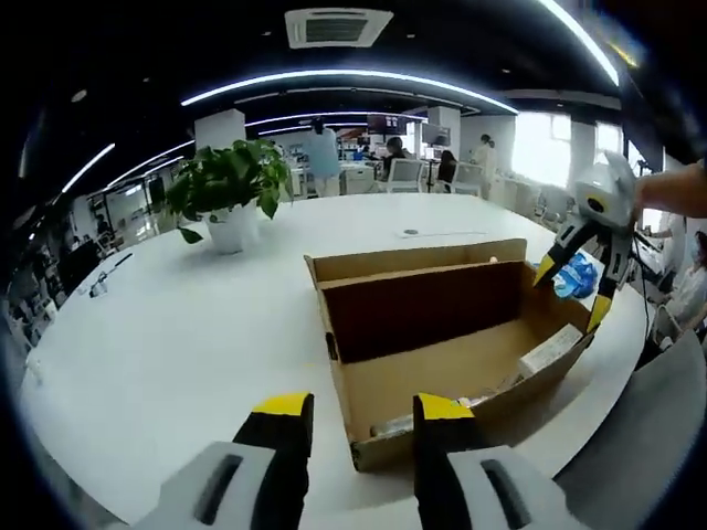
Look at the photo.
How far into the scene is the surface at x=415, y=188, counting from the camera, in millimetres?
2648 millimetres

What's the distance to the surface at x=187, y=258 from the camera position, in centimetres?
53.1 centimetres

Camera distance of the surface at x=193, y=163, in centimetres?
36.8 centimetres

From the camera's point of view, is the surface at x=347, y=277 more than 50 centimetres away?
No

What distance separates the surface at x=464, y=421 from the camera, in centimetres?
7.9 centimetres

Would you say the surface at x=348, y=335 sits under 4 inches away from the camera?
No

